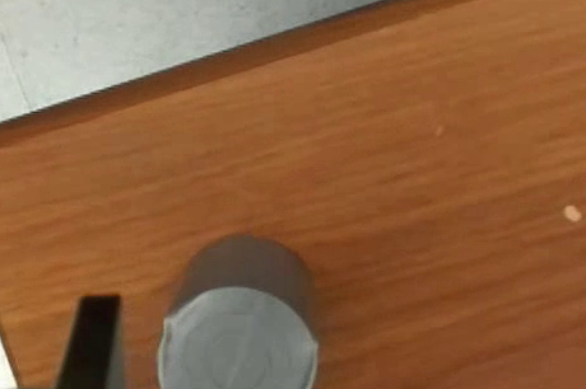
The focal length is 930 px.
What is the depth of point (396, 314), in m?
0.300
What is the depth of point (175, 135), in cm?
29.6
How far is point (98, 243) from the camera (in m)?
0.307
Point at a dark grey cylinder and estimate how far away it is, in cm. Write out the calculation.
Pixel: (238, 356)
Edges: (165, 323), (317, 353)
Span in pixels = √((317 − 165)² + (353 − 323)²) = 155 px
Physical span ≈ 4.0 cm
Depth = focal length × physical span / span in pixels = 930 × 4.0 / 155 = 24.0 cm
